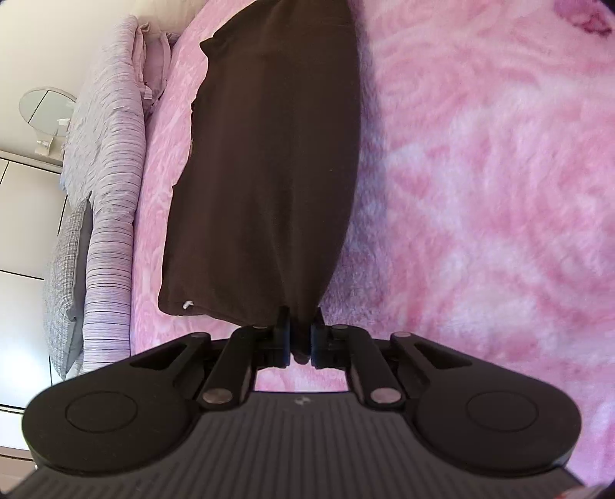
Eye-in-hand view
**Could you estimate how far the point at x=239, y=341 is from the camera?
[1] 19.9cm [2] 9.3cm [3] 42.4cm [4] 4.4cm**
2

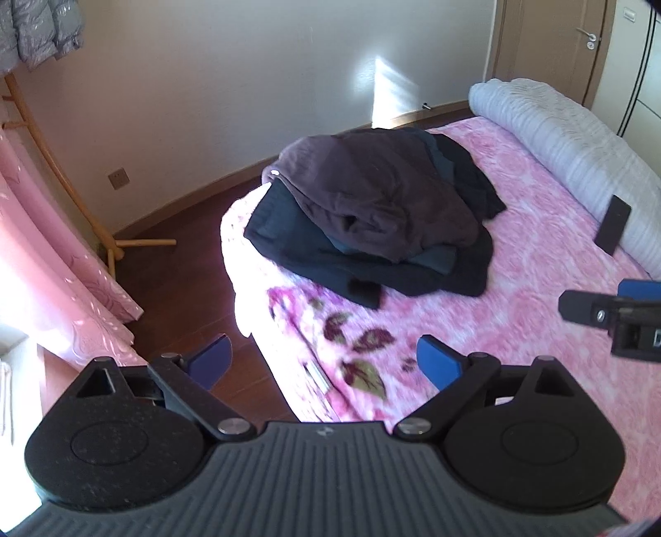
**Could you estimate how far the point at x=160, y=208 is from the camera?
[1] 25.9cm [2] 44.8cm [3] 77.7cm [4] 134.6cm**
4

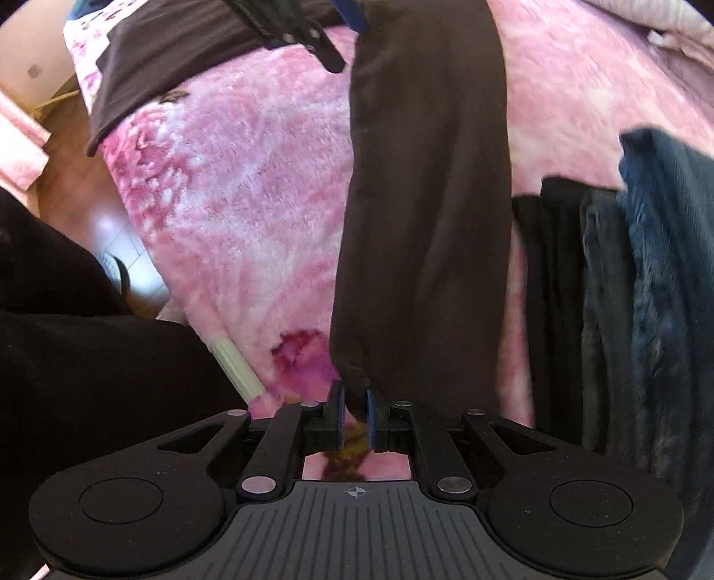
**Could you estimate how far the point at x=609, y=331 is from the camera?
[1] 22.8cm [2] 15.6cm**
2

